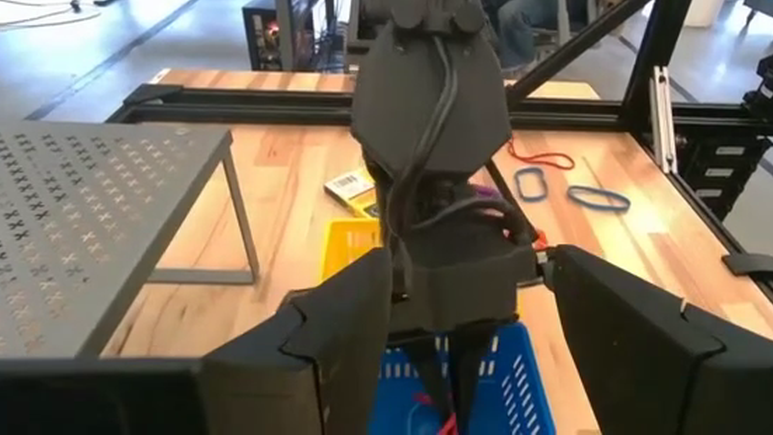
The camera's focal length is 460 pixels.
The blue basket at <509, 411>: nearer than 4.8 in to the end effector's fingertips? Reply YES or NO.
NO
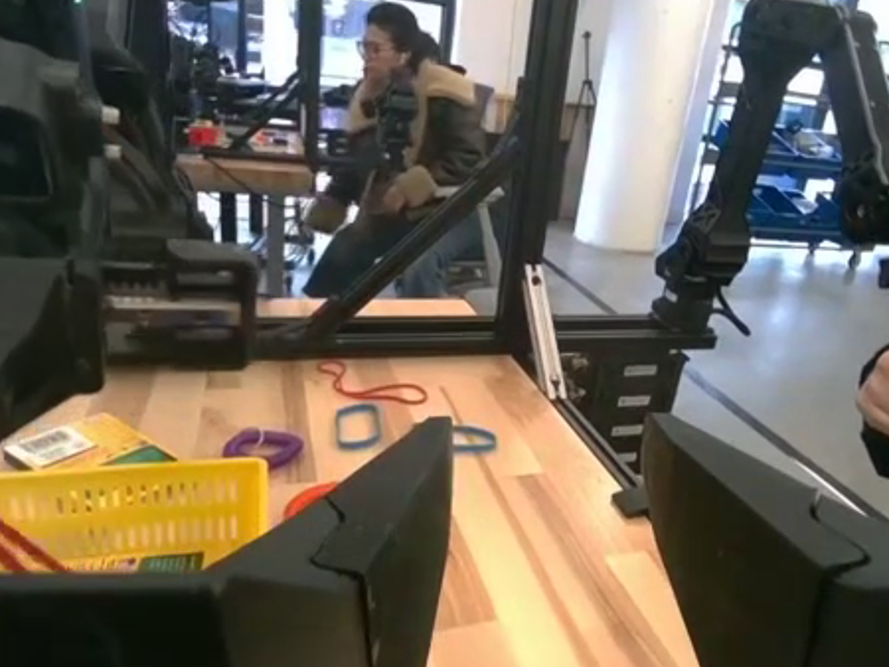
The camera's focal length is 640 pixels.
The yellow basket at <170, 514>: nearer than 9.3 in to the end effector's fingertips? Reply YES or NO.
NO
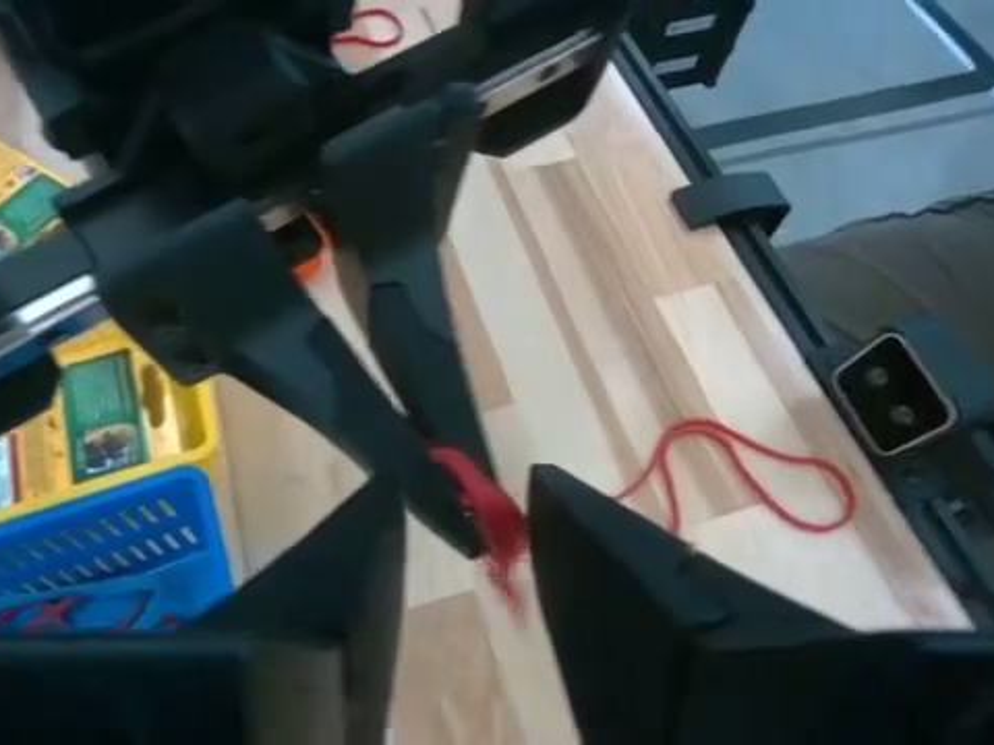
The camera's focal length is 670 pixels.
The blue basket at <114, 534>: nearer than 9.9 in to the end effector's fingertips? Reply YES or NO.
YES
